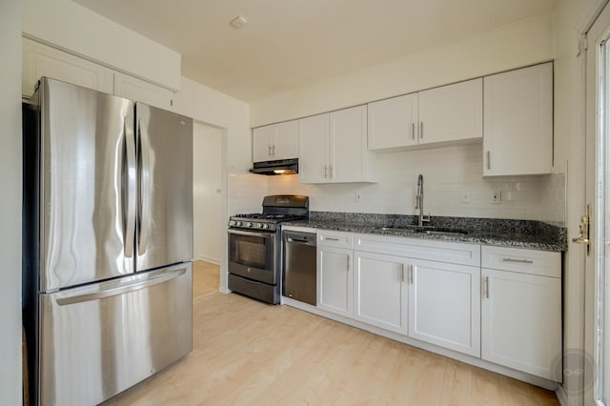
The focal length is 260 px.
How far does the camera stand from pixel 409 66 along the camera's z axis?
99.1 inches

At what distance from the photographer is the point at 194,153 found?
5.32 metres

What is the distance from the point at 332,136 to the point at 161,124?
1843 millimetres

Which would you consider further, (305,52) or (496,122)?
(305,52)

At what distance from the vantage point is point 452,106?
7.57 ft

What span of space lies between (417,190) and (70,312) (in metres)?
2.89

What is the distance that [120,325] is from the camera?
5.26 feet

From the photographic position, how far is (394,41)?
91.3 inches

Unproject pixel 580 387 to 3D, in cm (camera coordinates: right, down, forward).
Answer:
(150, 100, 142)

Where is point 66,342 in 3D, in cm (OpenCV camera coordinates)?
(-127, 74, 139)

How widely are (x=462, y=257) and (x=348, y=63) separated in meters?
2.14

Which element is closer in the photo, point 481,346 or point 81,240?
point 81,240

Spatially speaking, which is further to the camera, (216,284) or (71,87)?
(216,284)

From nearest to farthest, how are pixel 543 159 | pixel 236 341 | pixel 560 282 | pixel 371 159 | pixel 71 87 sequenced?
pixel 71 87, pixel 560 282, pixel 543 159, pixel 236 341, pixel 371 159

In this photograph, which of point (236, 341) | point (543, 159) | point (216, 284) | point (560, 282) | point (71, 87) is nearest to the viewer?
point (71, 87)

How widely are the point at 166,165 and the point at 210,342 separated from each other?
5.14 feet

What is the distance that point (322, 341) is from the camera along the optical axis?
91.4 inches

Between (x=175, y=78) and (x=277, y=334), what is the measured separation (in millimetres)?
2624

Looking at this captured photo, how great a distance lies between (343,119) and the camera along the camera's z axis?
298 centimetres

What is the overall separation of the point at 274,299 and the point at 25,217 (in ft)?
7.41

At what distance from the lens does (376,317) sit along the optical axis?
239 centimetres

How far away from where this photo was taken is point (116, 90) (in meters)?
2.13

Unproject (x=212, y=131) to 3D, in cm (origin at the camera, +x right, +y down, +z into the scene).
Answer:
(-178, -136, 500)
